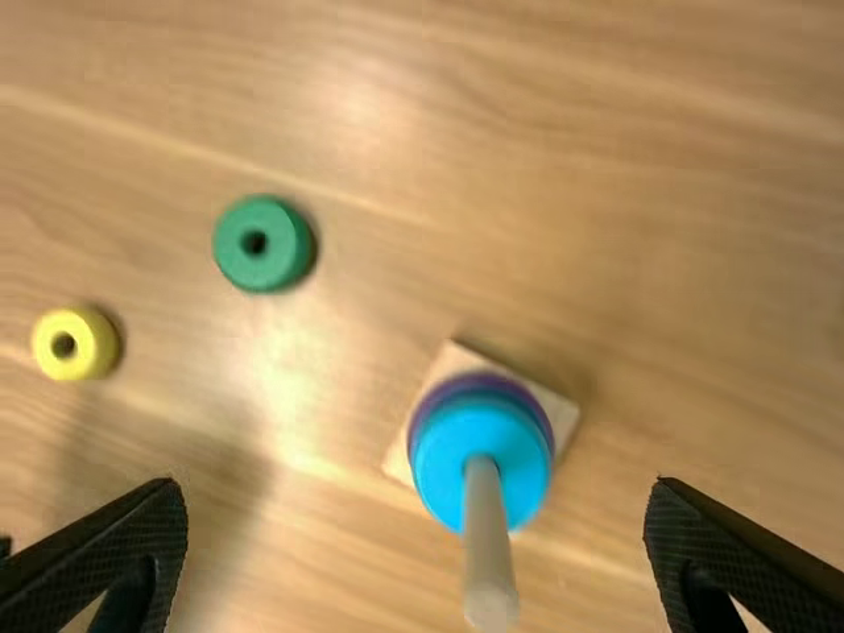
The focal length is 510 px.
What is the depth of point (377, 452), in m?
0.31
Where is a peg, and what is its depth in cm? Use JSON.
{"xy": [484, 529], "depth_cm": 16.8}
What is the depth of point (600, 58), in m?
0.29
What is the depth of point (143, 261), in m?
0.33
